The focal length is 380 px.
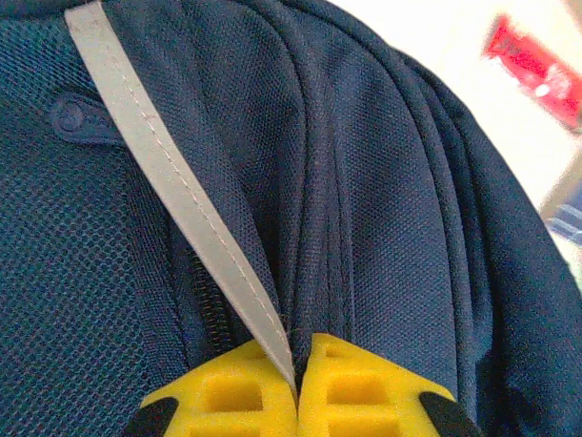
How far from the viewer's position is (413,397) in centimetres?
6.3

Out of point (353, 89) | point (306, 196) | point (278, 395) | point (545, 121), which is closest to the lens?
point (278, 395)

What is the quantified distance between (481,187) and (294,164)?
0.067 meters

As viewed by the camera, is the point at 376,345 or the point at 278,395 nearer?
the point at 278,395

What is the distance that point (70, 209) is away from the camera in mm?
99

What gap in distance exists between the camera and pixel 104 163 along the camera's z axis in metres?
0.101

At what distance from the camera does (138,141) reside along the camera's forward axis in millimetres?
79

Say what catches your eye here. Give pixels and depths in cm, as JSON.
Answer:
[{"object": "student bag", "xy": [388, 206], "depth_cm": 10.5}]

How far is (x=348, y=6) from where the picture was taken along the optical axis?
1.230ft

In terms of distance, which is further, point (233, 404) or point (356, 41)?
point (356, 41)

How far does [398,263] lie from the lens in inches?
4.01

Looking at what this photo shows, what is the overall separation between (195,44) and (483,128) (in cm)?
38.8

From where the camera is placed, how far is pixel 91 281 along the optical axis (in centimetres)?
9.7

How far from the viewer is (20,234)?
97 millimetres

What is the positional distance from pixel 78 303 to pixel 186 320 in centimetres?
2.8

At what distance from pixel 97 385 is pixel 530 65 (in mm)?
521

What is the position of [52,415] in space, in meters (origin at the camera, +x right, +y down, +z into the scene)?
(-0.058, 0.048, 0.092)

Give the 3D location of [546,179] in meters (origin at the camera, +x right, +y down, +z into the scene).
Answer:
(0.292, -0.044, 0.422)
